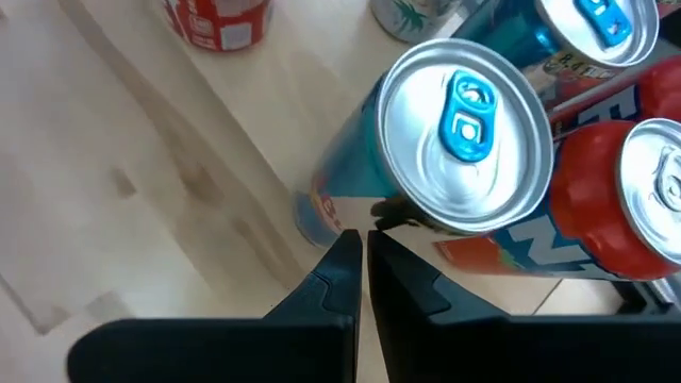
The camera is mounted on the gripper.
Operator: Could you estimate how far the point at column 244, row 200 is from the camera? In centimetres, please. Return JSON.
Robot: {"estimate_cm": 24.4}
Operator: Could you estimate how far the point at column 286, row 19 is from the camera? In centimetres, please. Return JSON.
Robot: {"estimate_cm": 23.1}
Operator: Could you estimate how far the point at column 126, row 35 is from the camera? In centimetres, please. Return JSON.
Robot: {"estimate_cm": 24.6}
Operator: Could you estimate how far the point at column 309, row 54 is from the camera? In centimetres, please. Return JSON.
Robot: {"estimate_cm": 23.0}
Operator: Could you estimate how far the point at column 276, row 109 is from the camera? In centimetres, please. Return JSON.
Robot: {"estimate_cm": 21.7}
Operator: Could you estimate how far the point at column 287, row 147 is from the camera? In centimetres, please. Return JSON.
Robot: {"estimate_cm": 21.4}
